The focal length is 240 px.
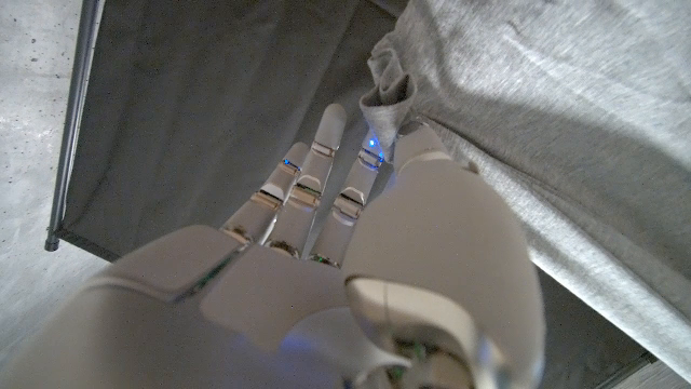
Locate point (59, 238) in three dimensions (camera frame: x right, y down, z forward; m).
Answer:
(-0.664, 0.083, 0.565)

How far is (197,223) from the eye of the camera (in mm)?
541

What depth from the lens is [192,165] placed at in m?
0.50

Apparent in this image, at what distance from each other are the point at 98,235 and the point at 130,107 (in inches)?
11.94

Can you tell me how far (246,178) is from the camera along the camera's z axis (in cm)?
50.5

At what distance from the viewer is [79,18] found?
1.358 feet

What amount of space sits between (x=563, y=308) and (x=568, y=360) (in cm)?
18.8

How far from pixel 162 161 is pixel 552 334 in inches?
41.82

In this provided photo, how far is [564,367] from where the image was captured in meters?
0.71

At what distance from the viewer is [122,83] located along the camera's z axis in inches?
17.57

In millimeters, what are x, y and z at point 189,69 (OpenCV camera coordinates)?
(-277, -220, 436)

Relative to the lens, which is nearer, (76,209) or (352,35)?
(352,35)

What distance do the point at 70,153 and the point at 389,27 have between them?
0.67 metres

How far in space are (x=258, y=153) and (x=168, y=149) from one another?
182 mm

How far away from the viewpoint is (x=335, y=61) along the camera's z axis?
1.412 feet

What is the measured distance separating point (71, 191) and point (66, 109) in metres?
0.17

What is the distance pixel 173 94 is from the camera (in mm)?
451

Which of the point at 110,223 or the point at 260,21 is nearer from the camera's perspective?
the point at 260,21

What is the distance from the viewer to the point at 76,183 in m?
0.52

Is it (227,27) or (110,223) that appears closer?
(227,27)

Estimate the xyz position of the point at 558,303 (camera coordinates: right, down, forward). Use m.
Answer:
(0.578, 0.252, 0.635)
